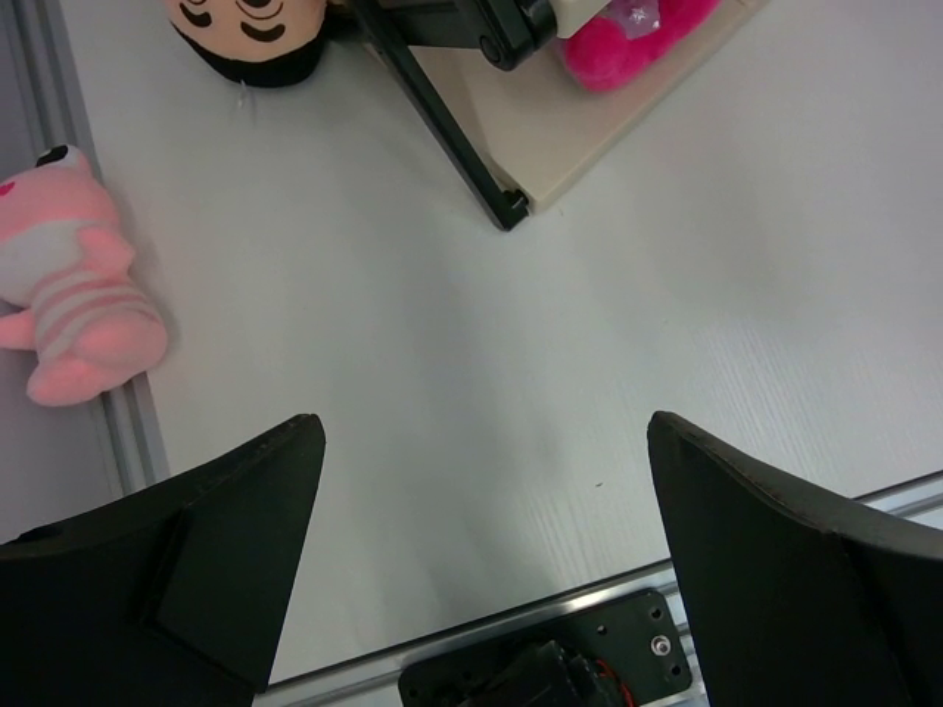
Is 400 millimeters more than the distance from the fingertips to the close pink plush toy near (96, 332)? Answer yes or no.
Yes.
